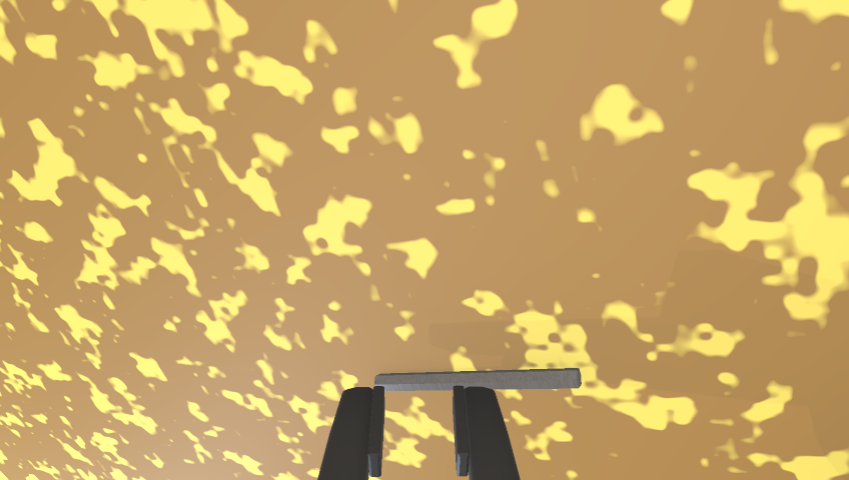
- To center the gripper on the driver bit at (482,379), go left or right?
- Right.
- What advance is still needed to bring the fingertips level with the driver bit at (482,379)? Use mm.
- 8 millimeters.
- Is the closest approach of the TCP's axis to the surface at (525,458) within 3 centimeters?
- No.
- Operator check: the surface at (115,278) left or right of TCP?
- Left.
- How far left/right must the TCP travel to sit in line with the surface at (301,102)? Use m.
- 0.024 meters to the left.
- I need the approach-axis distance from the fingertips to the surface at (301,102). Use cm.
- 2.3 centimeters.
